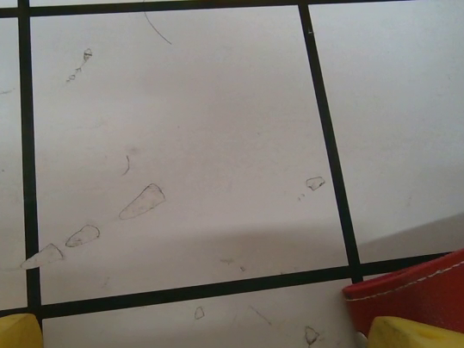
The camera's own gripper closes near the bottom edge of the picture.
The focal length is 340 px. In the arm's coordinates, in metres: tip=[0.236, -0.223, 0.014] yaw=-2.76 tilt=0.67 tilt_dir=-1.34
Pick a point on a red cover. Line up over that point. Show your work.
Red cover: at (434, 293)
Where the gripper would land: (201, 328)
Error right in the image ≈ 0.063 m
Error up in the image ≈ 0.010 m
Image right, in the arm's axes = (cos(yaw), sin(yaw)) = (cos(-2.76), sin(-2.76)) = (-0.928, -0.372)
Image up, in the arm's axes = (-sin(yaw), cos(yaw)) = (0.372, -0.928)
Move = error right · image right + error up · image up = 0.063 · (-0.928, -0.372) + 0.010 · (0.372, -0.928) = (-0.055, -0.033) m
Goal = tip + move = (0.236, -0.223) + (-0.055, -0.033) = (0.181, -0.256) m
Distance to move = √((-0.055)² + (-0.033)²) = 0.064 m
Lined up to begin with (within 0.02 m)? 0.064 ≥ 0.02, so no
